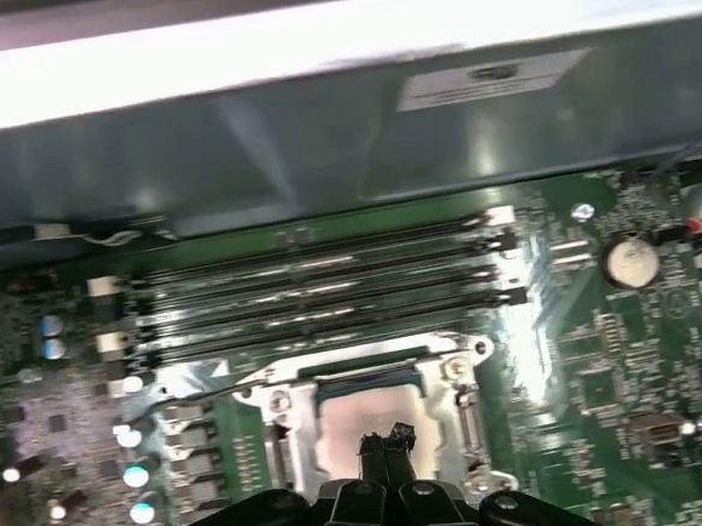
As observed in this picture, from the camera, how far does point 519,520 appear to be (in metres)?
0.10

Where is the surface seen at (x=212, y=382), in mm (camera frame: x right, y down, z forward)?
(-55, 47, 190)

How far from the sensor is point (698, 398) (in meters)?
0.20

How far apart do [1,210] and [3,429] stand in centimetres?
11.3

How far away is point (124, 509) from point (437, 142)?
0.18 metres

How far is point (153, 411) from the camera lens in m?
0.19

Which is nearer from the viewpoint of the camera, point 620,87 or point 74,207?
point 620,87

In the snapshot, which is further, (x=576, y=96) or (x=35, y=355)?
(x=35, y=355)

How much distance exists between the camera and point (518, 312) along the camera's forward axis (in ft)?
0.64

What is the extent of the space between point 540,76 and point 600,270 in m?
0.14

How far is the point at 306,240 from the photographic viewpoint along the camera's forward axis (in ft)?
0.63

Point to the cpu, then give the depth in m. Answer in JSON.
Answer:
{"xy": [353, 423], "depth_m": 0.183}

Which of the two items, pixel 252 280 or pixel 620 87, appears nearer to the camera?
pixel 620 87

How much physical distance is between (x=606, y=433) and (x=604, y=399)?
0.01 m

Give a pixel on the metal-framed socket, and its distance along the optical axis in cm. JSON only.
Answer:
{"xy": [455, 371], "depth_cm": 18.7}

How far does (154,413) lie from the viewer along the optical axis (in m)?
0.19

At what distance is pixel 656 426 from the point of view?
18.2 cm

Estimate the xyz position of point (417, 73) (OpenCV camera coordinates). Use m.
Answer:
(0.011, -0.030, 0.077)

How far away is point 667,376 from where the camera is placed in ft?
0.64
